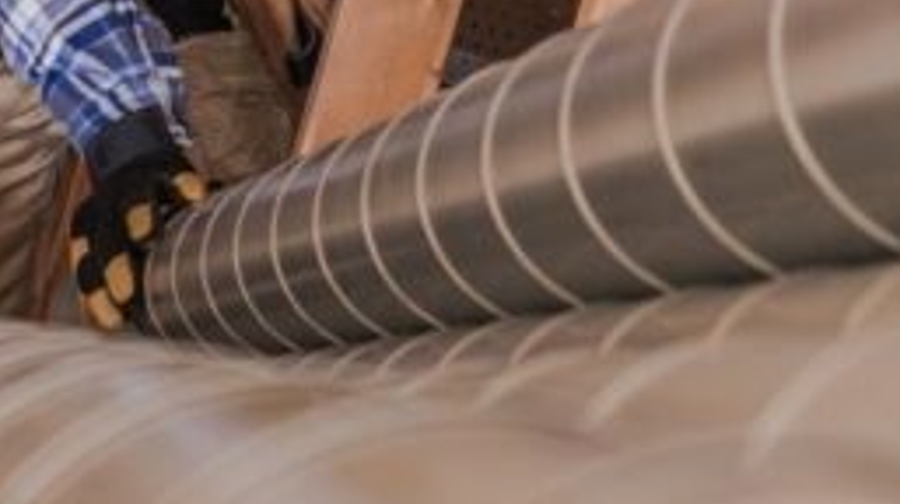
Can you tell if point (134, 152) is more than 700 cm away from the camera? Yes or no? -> no
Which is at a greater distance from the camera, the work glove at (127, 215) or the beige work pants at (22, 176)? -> The beige work pants is farther.
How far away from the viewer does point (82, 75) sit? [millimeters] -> I'd estimate 2819 mm.
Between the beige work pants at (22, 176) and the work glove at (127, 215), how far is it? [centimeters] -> Somewhere around 112.6 cm.
